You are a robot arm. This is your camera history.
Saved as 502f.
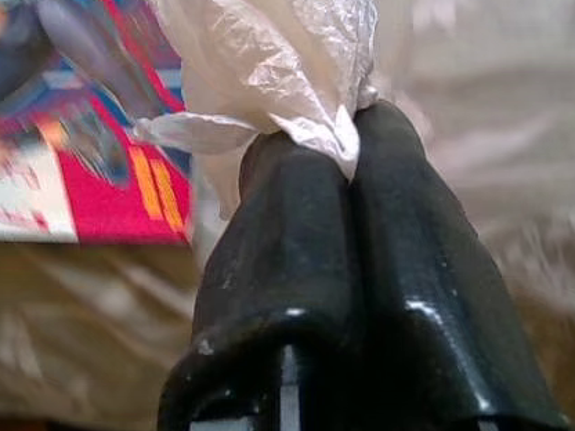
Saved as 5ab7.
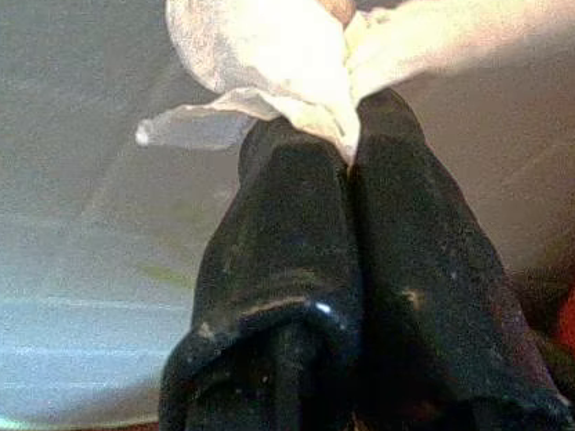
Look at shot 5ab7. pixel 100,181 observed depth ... 259 mm.
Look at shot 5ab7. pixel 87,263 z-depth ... 334 mm.
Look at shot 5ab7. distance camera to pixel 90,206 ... 278 mm.
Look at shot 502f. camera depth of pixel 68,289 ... 269 mm.
